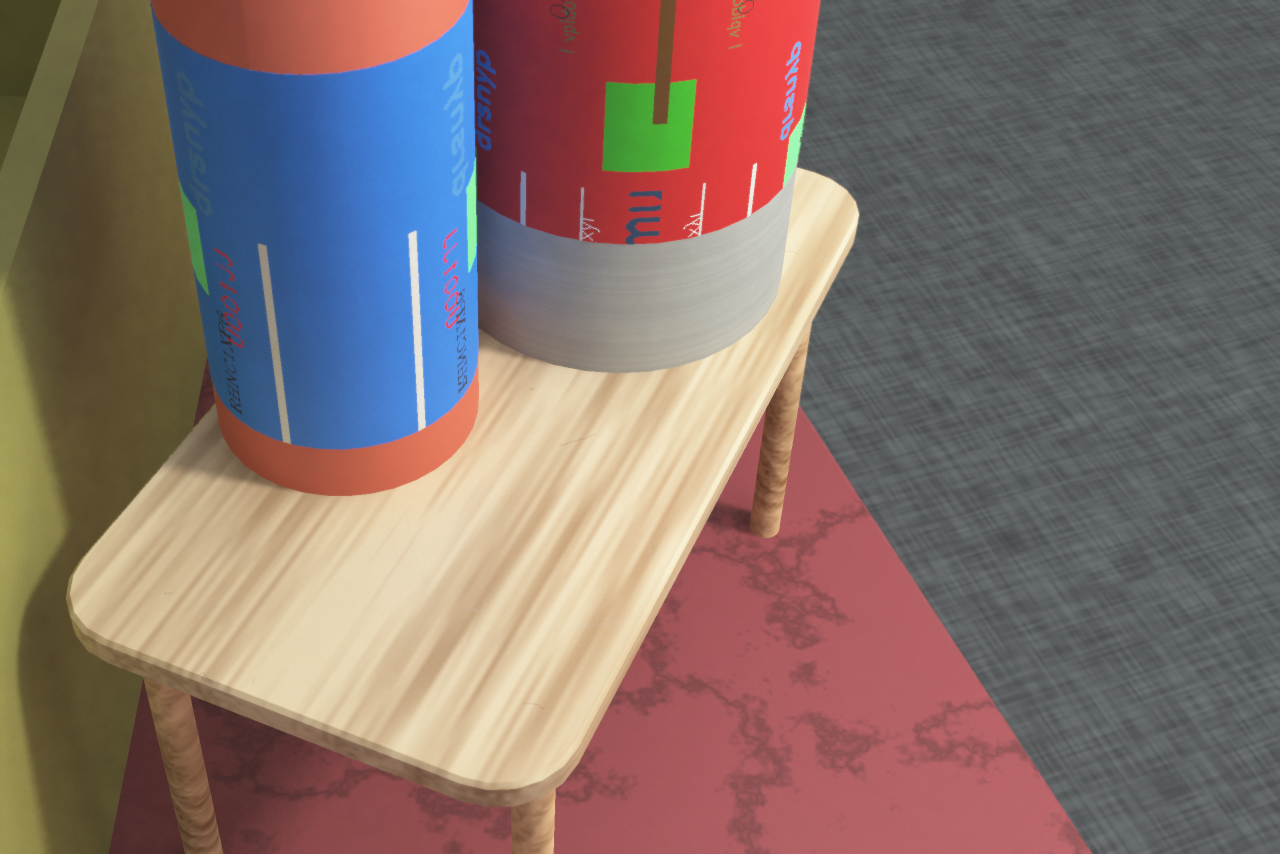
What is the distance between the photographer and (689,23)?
0.366m

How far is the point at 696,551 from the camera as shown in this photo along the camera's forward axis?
55.7cm

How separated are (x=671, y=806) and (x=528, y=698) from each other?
140 millimetres

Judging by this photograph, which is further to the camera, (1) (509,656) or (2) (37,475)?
(2) (37,475)

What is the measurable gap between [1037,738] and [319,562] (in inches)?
40.80

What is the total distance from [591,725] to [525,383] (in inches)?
3.90

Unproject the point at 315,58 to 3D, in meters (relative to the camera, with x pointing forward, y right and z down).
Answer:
(0.320, -0.058, -0.066)

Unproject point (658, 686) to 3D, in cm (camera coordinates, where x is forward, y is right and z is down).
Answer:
(51.9, 0.5, 7.5)

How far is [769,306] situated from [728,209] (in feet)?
0.163

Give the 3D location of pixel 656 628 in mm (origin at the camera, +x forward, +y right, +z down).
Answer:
(534, 5, 60)

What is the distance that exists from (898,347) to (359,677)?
1.310 meters

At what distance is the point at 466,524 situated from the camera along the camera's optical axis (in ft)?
1.299

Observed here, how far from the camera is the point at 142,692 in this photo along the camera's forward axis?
50.8cm

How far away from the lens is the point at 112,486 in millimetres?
472

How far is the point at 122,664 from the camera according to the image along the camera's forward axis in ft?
1.217

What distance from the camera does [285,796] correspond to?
487 mm

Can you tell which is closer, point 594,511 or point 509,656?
point 509,656

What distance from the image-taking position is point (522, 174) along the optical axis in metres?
0.398

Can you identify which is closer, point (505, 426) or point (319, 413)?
point (319, 413)

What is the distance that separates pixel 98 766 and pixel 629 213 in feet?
0.660

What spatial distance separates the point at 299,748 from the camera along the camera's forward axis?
0.498 m
